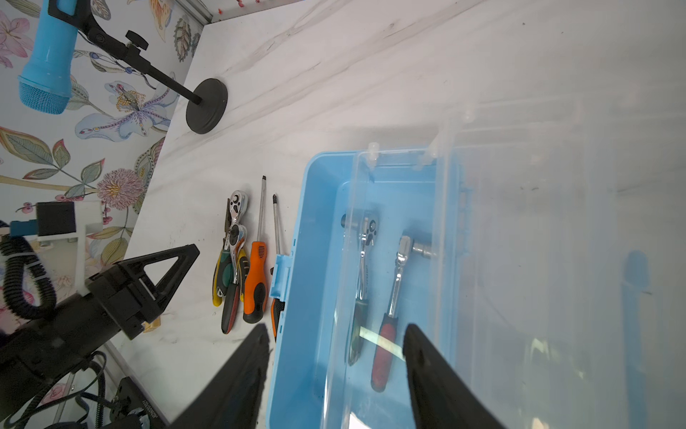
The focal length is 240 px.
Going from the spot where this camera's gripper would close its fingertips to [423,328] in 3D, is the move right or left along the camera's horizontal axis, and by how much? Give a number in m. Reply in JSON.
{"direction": "right", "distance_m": 0.092}

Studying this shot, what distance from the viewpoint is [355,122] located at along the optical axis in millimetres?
334

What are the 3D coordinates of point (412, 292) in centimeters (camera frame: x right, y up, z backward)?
(8.3, -8.9, -25.3)

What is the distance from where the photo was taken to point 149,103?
22.90 inches

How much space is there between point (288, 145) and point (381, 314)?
0.863 ft

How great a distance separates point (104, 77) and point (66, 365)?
21.29 inches

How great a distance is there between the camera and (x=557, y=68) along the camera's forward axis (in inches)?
9.32

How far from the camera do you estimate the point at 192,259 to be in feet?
1.022

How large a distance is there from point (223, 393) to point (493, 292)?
0.792ft

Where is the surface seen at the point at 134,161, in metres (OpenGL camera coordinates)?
(-0.481, 0.094, -0.581)

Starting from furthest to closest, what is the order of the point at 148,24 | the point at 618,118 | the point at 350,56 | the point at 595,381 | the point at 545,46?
the point at 148,24, the point at 350,56, the point at 545,46, the point at 618,118, the point at 595,381

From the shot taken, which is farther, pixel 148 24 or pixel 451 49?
pixel 148 24

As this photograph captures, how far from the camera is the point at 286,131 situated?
1.285 feet

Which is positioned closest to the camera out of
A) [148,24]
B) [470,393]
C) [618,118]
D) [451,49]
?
[470,393]

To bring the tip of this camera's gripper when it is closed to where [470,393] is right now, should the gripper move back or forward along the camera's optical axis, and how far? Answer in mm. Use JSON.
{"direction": "back", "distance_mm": 32}

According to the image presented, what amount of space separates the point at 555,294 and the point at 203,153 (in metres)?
0.558

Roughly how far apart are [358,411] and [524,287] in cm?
20.2

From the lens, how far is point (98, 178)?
533 mm

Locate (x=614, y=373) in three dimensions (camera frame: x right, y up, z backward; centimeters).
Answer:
(21.0, -11.9, -18.1)

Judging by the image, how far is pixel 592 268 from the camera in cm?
19.7

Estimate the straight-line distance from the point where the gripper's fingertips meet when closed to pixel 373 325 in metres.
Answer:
0.192

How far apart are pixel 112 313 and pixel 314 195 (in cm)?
22.3

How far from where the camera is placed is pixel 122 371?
446mm

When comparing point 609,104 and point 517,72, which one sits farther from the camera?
point 517,72

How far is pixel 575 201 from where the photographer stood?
210 mm

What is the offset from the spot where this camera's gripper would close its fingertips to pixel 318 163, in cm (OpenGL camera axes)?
(-1.6, 9.1, -17.1)

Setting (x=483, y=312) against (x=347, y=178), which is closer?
(x=483, y=312)
